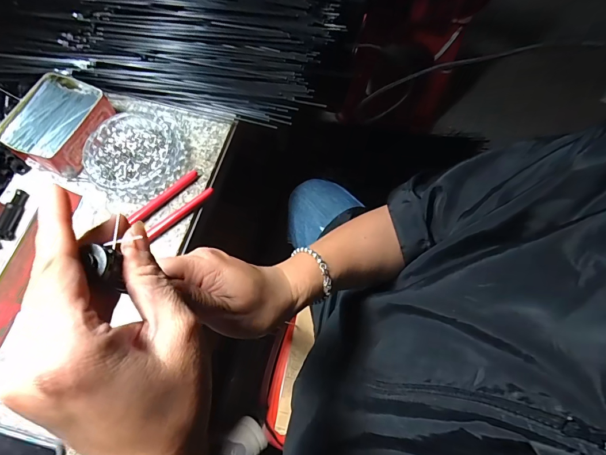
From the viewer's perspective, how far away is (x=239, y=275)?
235mm

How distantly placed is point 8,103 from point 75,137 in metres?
0.13

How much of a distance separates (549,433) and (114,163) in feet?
1.60

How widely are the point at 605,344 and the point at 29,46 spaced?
2.257ft

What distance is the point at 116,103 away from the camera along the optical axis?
50.0cm

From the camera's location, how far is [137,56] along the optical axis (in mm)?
476

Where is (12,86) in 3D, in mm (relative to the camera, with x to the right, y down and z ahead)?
(-425, -206, 472)

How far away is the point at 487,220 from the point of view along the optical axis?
11.23 inches

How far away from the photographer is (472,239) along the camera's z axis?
0.990 feet

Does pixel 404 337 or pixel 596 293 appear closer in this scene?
pixel 596 293

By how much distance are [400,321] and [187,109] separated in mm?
399

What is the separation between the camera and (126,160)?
44.4cm

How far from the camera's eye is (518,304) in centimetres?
22.7

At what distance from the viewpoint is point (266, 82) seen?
498 mm

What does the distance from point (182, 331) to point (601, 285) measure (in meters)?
0.22

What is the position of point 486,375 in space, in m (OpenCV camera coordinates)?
(0.115, 0.094, 0.232)

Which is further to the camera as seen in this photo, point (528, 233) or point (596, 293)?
point (528, 233)

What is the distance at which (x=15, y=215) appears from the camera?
1.346ft

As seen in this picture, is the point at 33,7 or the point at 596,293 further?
the point at 33,7

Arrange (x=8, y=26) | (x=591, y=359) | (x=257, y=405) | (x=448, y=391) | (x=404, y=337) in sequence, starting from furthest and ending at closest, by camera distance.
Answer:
(x=257, y=405) → (x=8, y=26) → (x=404, y=337) → (x=448, y=391) → (x=591, y=359)

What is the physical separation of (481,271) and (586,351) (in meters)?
0.07

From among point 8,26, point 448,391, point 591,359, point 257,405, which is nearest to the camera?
point 591,359

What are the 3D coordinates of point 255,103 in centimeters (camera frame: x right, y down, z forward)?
(-7.0, -17.7, 49.1)
